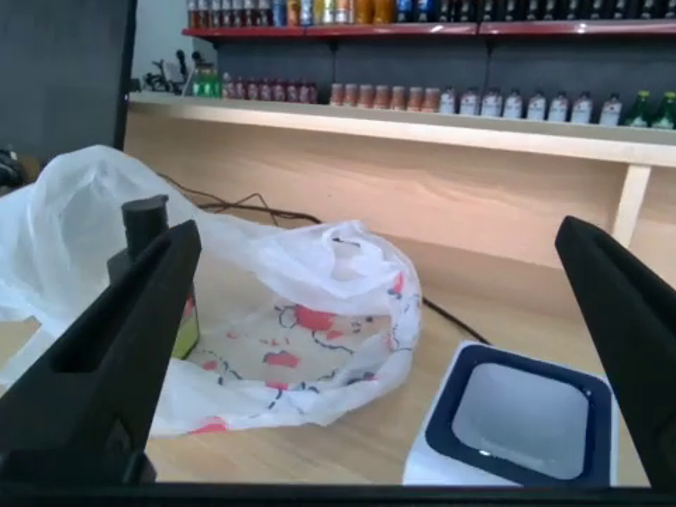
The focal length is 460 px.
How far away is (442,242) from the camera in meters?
0.66

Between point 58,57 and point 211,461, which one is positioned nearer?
point 211,461

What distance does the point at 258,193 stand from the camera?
78.1 centimetres

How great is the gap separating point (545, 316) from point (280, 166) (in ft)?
1.49

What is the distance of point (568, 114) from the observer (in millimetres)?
1819

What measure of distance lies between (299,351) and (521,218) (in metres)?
0.38

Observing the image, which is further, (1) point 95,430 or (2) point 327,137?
(2) point 327,137

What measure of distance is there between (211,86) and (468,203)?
1.89 m

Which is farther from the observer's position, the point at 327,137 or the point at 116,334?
the point at 327,137

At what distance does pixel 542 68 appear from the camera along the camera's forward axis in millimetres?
1896

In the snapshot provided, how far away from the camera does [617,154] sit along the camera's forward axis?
43.8 cm

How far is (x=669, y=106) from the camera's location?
1.59m

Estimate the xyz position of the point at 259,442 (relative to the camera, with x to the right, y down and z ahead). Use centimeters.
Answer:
(-5.2, 12.6, 30.5)

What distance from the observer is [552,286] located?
0.53m

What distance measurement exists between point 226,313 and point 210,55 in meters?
2.44

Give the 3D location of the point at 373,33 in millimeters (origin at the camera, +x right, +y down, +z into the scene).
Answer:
(150, -932, 1948)

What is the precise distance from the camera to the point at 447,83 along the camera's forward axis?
2132 mm
